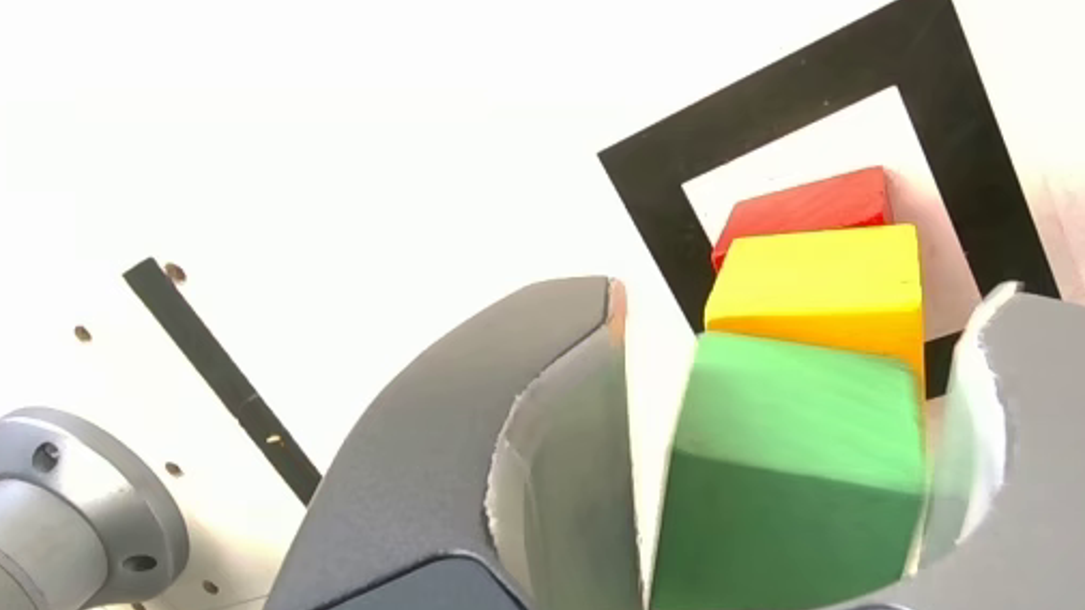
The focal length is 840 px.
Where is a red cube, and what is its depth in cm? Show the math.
Location: (851, 200)
Edge pixels: (721, 237), (887, 192)
Apparent size = √((887 − 721)² + (237 − 192)²) = 172 px
Real size ≈ 4.0 cm
Distance = focal length × real size ÷ apparent size = 840 × 4.0 ÷ 172 = 19.5 cm
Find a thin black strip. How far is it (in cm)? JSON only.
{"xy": [155, 288], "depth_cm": 31.0}
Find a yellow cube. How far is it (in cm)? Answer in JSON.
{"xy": [836, 288], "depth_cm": 15.9}
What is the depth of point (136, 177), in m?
0.29
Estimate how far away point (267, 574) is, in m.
0.38
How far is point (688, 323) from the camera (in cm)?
25.6
